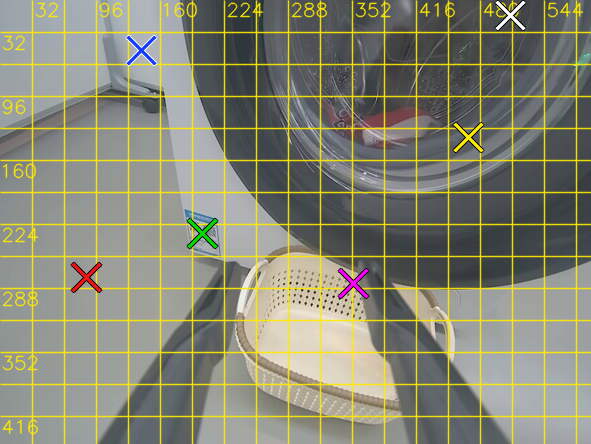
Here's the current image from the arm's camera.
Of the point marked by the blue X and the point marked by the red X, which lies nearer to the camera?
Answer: point marked by the red X
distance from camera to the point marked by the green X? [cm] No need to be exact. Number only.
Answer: 49
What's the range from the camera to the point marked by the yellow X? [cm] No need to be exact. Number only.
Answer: 30
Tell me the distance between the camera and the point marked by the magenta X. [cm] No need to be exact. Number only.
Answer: 46
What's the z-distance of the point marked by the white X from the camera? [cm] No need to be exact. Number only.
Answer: 24
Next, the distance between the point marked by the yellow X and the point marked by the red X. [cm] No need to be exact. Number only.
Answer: 57
